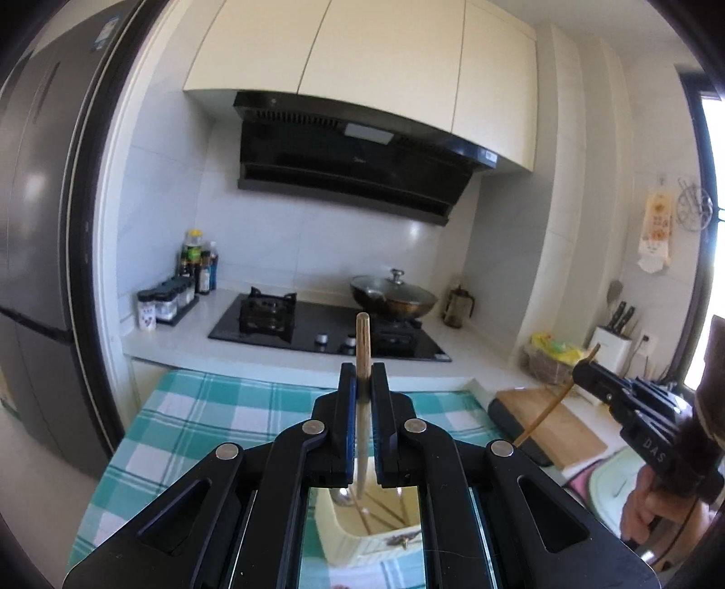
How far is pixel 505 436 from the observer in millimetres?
581

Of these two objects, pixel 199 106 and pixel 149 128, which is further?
pixel 199 106

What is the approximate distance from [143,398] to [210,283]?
1.808 feet

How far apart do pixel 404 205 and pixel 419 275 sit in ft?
1.148

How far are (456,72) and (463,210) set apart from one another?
67.4 centimetres

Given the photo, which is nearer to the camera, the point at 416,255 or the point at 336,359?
the point at 336,359

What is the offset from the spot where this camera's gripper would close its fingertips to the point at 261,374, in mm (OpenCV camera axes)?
(-246, 152, 520)

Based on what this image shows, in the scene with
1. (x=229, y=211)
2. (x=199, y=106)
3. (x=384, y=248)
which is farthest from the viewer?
(x=384, y=248)

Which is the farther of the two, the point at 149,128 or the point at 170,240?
the point at 170,240

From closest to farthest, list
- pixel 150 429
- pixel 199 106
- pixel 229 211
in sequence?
pixel 150 429
pixel 199 106
pixel 229 211

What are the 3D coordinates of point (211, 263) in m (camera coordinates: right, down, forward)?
(-0.597, -0.149, 1.007)

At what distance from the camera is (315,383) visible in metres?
0.683

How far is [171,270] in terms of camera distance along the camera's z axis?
2.807ft

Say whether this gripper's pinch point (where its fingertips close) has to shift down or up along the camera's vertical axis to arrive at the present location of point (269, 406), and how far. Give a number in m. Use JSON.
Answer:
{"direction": "down", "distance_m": 0.206}

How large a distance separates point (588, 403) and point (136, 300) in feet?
4.818

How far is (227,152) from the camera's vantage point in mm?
963

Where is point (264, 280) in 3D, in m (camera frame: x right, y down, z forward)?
(-0.411, -0.083, 1.155)

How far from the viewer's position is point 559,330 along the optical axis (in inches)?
34.40

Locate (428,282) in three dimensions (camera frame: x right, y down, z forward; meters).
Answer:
(0.325, -0.081, 1.299)

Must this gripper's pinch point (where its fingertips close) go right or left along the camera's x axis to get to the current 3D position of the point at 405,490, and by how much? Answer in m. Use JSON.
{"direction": "right", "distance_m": 0.068}

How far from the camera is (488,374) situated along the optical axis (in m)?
0.806

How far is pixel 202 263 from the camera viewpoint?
96.5 cm

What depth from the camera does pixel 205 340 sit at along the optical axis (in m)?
0.684

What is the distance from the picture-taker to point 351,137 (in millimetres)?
855

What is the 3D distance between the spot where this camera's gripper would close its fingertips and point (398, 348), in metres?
0.777

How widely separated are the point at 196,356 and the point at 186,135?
2.436ft

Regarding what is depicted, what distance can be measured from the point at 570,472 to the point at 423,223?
1110 mm
